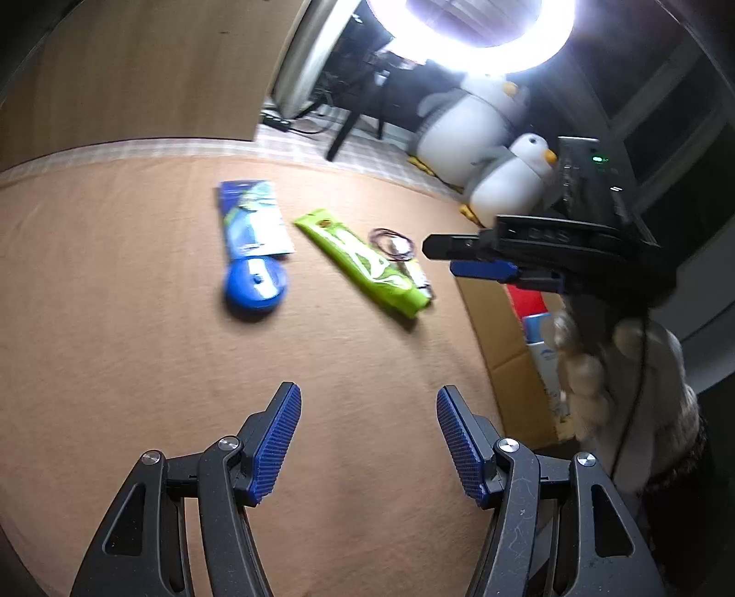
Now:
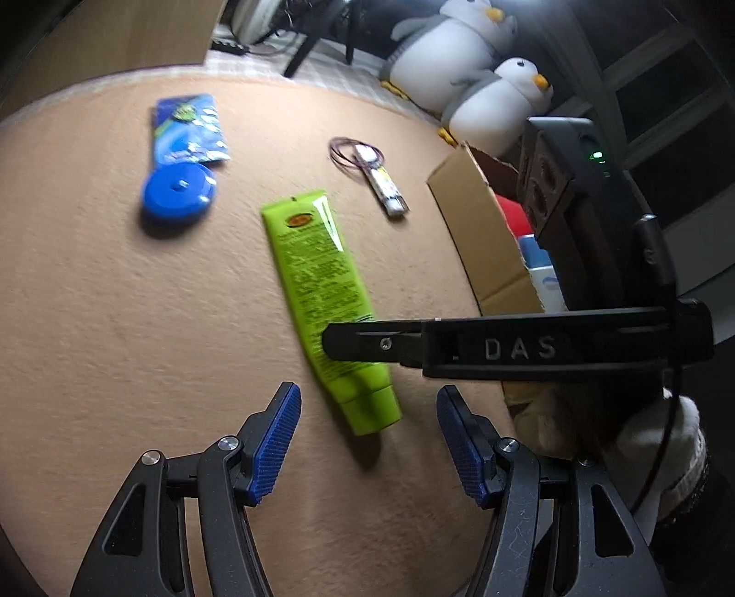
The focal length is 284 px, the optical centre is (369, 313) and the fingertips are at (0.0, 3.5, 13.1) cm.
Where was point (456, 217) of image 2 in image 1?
[474, 300]
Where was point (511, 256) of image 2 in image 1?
[515, 336]
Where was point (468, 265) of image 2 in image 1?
[482, 340]
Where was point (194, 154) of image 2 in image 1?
[263, 246]
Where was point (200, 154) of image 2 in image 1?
[269, 247]
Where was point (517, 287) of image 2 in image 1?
[519, 360]
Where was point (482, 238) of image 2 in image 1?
[493, 316]
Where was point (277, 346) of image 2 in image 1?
[338, 409]
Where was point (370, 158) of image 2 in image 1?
[404, 250]
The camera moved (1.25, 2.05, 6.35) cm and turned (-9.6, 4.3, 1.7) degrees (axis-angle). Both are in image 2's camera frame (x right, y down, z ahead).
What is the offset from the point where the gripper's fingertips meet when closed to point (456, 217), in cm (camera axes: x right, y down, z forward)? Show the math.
Same point in image 1: (474, 300)
Lens distortion: too large to triangulate
Depth by eye ≈ 25.9 cm
Right of the camera ≈ 8.6 cm
Down from the camera ≈ -9.5 cm
From the fingertips = (right, down, depth) - fingertips = (8.6, -9.5, 25.9) - (0.0, 3.5, 13.1) = (8.6, -13.0, 12.8) cm
Would closing now pinch that exact spot? no
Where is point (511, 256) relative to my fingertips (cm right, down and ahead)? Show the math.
Same point in image 1: (515, 336)
Lens distortion: too large to triangulate
Depth by eye ≈ 21.0 cm
Right of the camera ≈ 11.7 cm
Down from the camera ≈ -4.7 cm
From the fingertips = (right, down, depth) - fingertips = (11.7, -4.7, 21.0) - (0.0, 3.5, 13.1) = (11.7, -8.2, 7.9) cm
Would closing now pinch that exact spot? no
